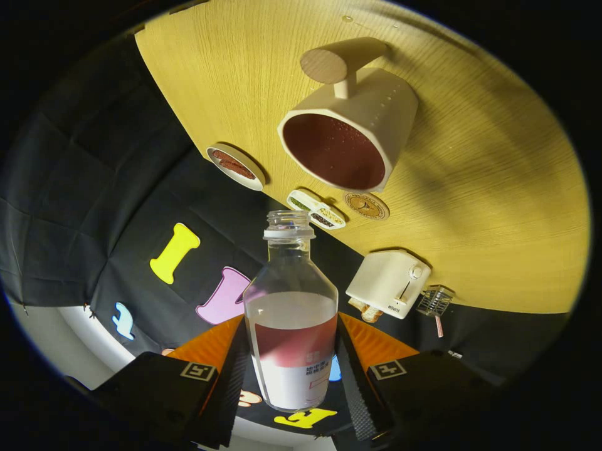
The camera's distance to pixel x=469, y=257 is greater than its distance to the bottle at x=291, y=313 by 19.6 cm.
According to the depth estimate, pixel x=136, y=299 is 72.5 cm from the camera.
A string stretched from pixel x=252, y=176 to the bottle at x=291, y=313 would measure 52.8 cm.
